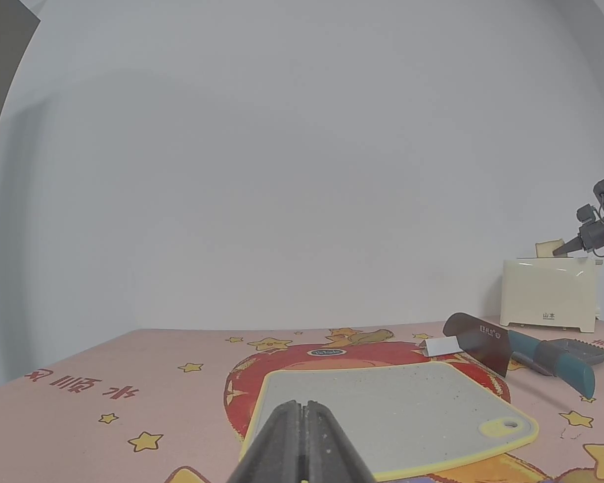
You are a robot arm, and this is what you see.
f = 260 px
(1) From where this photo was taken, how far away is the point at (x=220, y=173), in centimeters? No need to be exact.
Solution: 61 centimeters.
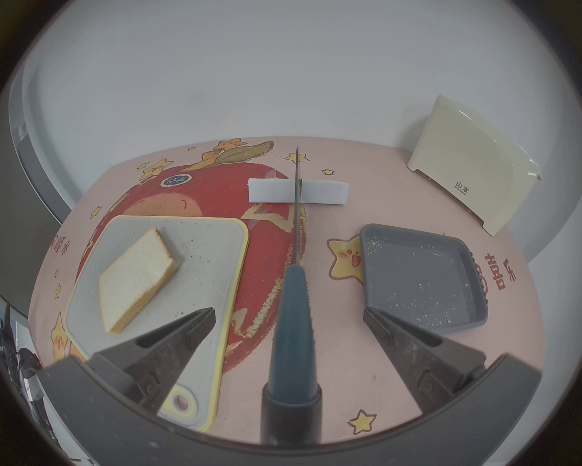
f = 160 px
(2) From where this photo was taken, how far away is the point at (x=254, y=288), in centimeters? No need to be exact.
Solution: 12 centimeters.
